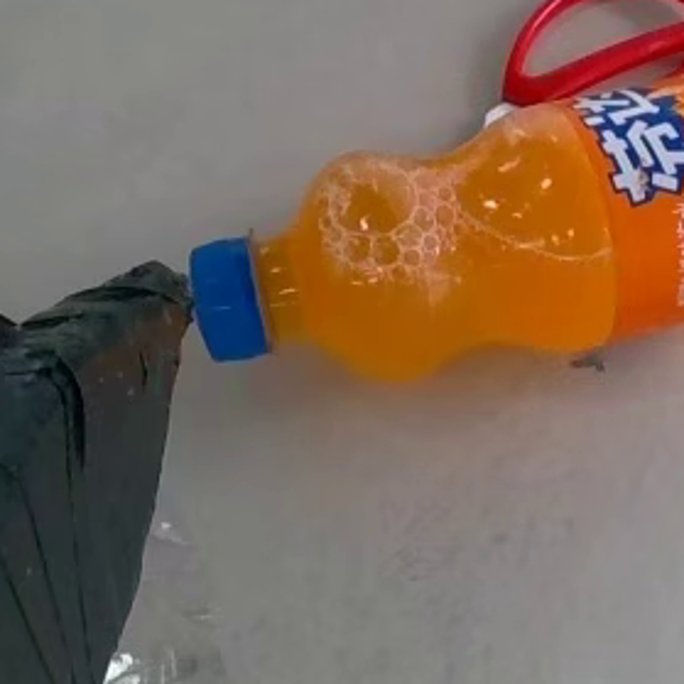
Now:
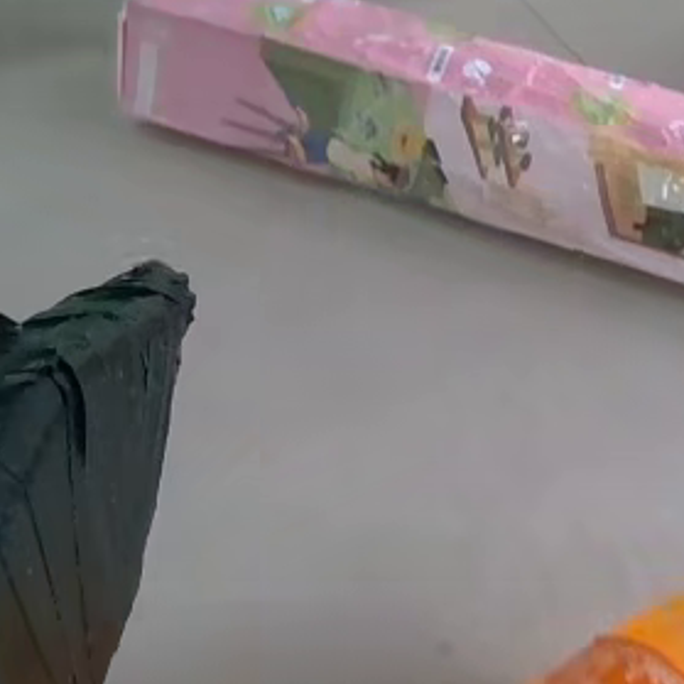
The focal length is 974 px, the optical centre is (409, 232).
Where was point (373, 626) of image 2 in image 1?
hidden
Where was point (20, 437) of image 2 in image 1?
on the gripper
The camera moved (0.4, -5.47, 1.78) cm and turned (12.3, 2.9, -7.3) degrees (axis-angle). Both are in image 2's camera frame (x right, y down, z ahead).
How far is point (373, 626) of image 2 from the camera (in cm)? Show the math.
Same point in image 1: hidden, so can't triangulate
Estimated depth: about 25.5 cm
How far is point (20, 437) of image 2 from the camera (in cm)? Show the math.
Same point in image 1: it moves with the camera, so can't triangulate
Estimated depth: about 6.5 cm
